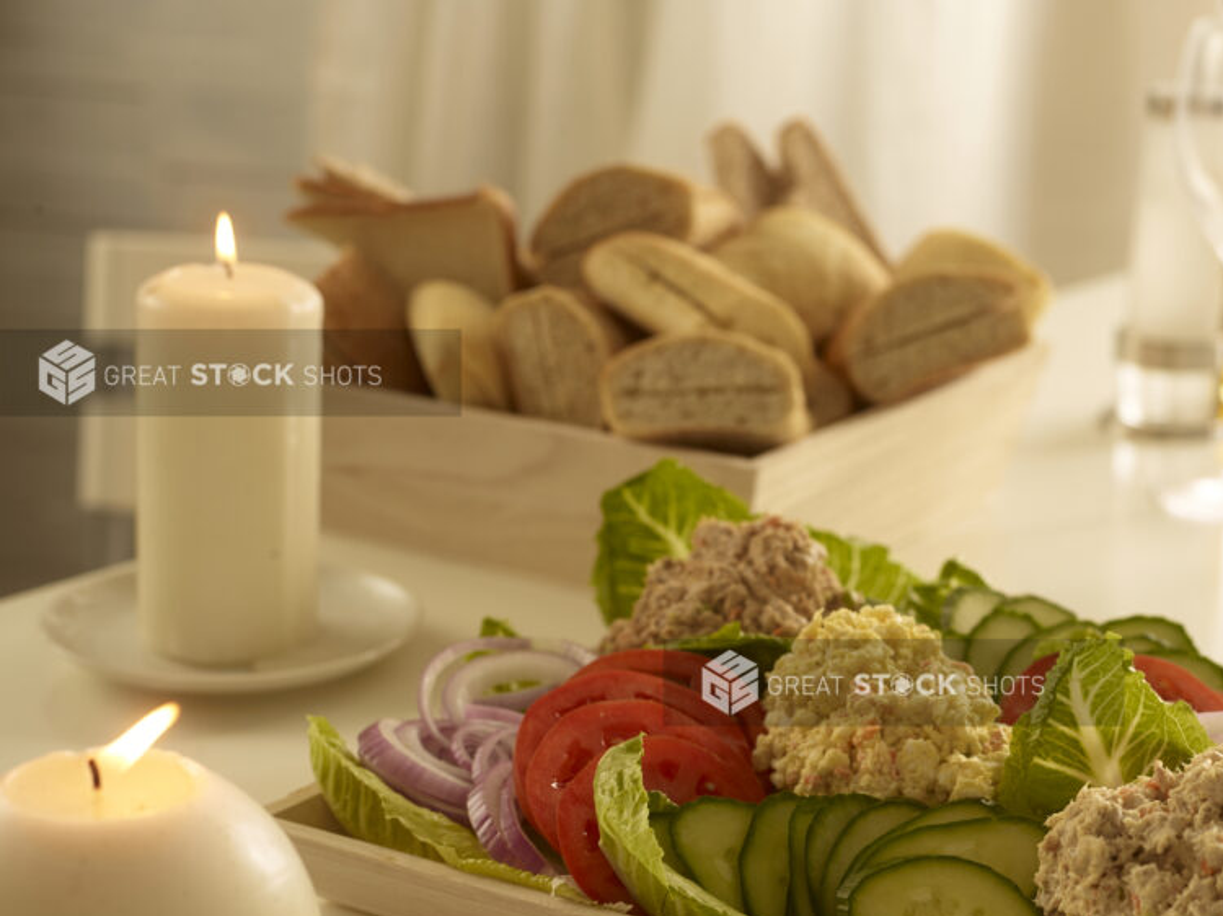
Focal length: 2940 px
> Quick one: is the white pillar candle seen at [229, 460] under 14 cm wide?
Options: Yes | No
Yes
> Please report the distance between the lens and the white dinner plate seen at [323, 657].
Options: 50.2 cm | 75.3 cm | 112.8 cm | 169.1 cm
112.8 cm
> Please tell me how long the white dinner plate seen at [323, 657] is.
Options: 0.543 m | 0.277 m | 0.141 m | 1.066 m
0.141 m
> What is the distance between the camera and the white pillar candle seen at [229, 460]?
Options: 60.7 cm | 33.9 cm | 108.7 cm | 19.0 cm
108.7 cm
